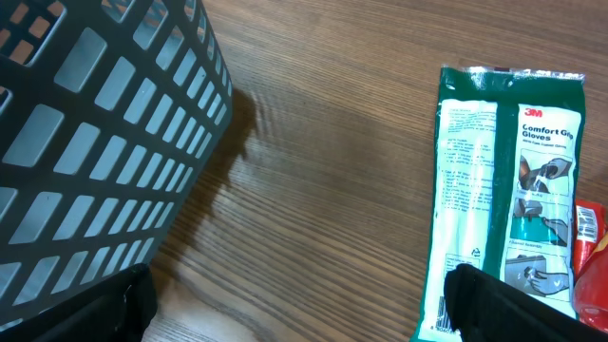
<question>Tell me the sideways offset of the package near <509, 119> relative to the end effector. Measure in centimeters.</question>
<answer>Right 20.2 centimeters</answer>
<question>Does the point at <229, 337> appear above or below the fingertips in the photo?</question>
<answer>Below</answer>
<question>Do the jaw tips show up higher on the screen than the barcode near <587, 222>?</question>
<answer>No</answer>
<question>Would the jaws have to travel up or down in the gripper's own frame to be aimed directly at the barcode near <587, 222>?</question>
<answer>Down</answer>
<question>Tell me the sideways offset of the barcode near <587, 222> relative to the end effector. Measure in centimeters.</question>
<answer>Right 26.2 centimeters</answer>
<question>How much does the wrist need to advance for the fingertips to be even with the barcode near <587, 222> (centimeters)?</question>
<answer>16.3 centimeters</answer>
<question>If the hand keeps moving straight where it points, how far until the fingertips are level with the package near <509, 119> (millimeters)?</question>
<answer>223 millimeters</answer>
